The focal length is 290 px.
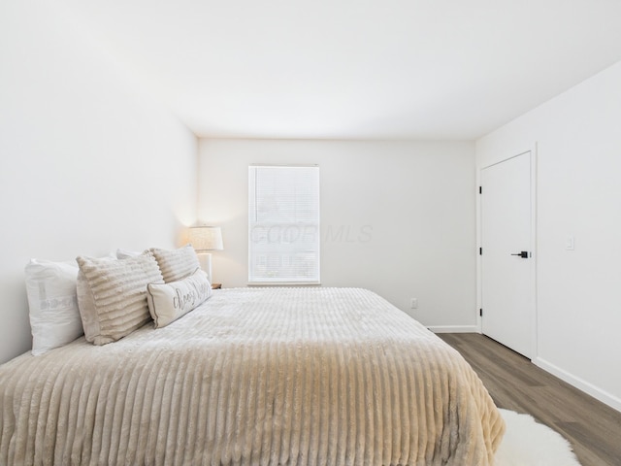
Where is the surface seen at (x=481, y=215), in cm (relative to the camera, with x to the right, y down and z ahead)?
(216, -23, 367)

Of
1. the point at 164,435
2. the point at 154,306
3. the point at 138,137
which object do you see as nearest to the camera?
the point at 164,435

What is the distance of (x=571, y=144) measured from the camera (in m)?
2.47

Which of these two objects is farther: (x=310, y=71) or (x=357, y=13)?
(x=310, y=71)

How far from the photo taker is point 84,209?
1785 mm

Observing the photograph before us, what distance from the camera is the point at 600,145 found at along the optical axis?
2250 mm

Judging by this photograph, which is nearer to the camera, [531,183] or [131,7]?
[131,7]

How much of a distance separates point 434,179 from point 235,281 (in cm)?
287

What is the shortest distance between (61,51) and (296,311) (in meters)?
2.02

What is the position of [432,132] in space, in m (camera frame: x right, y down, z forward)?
(1.46, -1.20, 3.48)

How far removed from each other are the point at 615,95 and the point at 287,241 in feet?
10.5

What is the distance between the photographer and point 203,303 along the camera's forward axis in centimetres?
215

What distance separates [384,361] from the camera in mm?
1258

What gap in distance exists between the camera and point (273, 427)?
1.17 m

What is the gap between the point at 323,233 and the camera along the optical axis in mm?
3738

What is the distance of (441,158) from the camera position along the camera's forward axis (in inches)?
149

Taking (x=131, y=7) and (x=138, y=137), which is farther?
(x=138, y=137)

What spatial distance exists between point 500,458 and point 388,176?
2.94 meters

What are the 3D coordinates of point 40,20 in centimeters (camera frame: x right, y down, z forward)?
(-138, -108, 149)

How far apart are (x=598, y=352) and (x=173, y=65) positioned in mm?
3842

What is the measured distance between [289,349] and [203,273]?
1308mm

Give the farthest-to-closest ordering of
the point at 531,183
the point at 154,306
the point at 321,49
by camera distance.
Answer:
the point at 531,183 > the point at 321,49 > the point at 154,306

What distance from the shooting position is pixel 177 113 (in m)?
2.95
